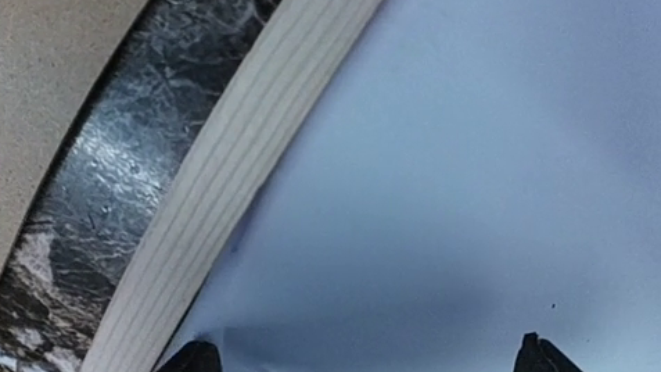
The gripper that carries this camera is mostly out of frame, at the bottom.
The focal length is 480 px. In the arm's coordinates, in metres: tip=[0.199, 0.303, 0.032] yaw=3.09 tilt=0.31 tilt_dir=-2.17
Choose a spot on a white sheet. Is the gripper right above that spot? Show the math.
White sheet: at (564, 140)
Where the gripper would land: (359, 336)
Error right in the picture ~ 0.049 m
Error up in the picture ~ 0.046 m
Picture right, in the arm's axes = (cos(yaw), sin(yaw)) = (cos(3.09), sin(3.09)) = (-0.999, 0.052)
Picture up, in the arm's axes = (-sin(yaw), cos(yaw)) = (-0.052, -0.999)
Move = error right * picture right + error up * picture up = 0.049 * (-0.999, 0.052) + 0.046 * (-0.052, -0.999) = (-0.051, -0.043) m
New position = tip + move = (0.199, 0.303) + (-0.051, -0.043) = (0.148, 0.260) m
Length of the move = sqrt((-0.051)**2 + (-0.043)**2) = 0.067 m
Lined up (within 0.02 m)? 0.067 >= 0.02, so no
